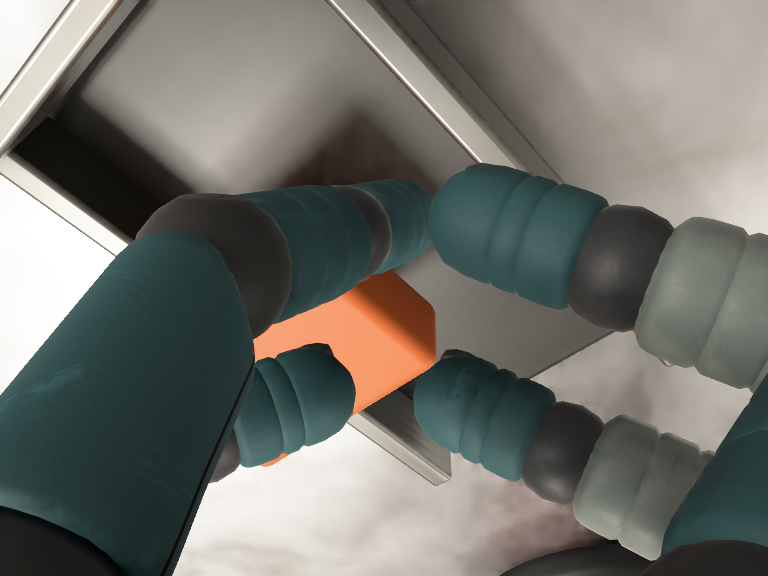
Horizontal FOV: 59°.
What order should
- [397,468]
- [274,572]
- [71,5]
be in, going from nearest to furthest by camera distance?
[71,5] → [397,468] → [274,572]

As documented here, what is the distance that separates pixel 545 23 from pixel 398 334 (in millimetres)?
93

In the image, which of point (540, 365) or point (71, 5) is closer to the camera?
point (71, 5)

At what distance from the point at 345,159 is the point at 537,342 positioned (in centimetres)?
9.5

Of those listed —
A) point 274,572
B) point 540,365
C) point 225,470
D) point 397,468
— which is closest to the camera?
point 225,470

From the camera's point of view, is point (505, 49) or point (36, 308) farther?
point (36, 308)

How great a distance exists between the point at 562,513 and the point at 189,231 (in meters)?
0.29

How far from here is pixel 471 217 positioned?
86mm

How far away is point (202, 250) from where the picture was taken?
7.0cm

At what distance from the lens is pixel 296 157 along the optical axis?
0.644ft

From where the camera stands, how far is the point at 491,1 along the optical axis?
0.587ft

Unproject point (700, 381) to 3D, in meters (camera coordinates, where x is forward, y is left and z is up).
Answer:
(0.261, -0.123, -0.036)

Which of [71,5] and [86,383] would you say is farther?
[71,5]

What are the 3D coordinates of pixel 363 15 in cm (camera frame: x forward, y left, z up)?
(14.8, 0.4, 6.0)

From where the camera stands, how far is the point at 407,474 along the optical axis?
305 millimetres

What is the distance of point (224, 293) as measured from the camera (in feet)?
0.22

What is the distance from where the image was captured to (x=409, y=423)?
24.6 centimetres

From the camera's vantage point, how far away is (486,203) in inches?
3.37

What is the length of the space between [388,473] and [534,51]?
195 mm

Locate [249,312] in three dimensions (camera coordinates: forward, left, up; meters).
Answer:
(0.077, 0.015, -0.003)

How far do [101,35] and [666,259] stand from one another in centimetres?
13.4

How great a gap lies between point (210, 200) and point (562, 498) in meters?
0.07

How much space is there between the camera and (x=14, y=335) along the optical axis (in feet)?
0.86
